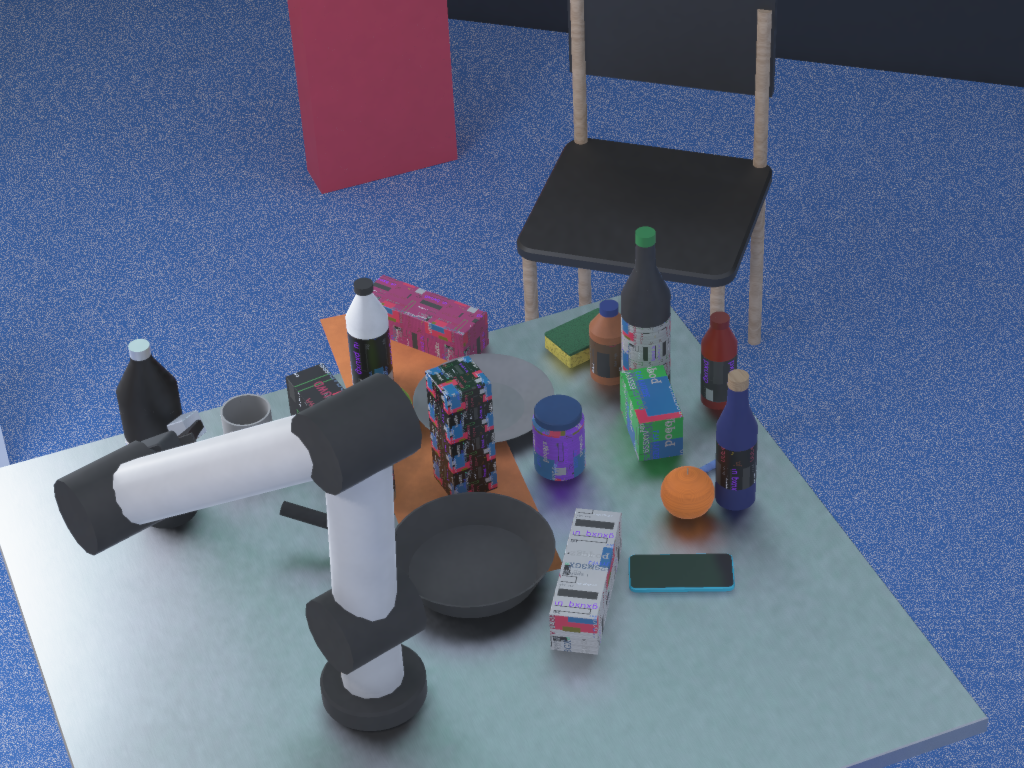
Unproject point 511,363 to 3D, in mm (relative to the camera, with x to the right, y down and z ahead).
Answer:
(-1, -33, 3610)

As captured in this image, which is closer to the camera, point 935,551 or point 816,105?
point 935,551

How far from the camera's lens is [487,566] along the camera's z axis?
3275mm

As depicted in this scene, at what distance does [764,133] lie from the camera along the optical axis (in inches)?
180.75

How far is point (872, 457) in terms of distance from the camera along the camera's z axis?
182.35 inches

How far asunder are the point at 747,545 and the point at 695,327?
5.695 feet

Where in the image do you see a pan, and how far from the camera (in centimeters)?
[467, 551], 330.1 centimeters

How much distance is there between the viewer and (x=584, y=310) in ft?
12.279

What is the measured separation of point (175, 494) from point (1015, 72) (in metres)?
3.384

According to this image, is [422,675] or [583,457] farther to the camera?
[583,457]

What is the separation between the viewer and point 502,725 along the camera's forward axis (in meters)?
3.042

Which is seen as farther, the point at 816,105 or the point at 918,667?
the point at 816,105

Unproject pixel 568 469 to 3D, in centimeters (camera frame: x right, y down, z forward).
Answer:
(8.4, 12.8, 339.8)

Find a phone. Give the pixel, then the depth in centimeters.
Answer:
(681, 572), 324.3 centimeters

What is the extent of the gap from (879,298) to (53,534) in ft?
7.475

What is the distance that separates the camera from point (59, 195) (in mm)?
5496

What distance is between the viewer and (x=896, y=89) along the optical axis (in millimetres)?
5708

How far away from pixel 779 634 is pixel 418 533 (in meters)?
0.547

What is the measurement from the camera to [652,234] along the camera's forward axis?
338.4 centimetres
